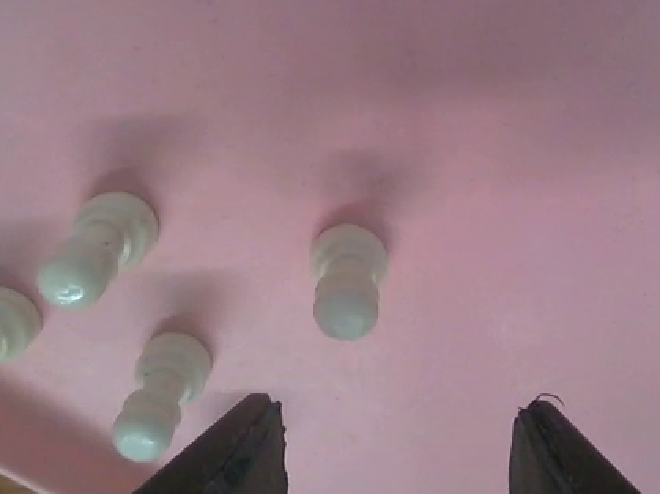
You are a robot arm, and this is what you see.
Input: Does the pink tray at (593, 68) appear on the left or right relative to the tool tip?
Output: right
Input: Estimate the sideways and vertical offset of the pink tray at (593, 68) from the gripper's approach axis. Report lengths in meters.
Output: 0.036 right, then 0.046 up
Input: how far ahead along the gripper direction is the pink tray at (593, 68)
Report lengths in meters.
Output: 0.050
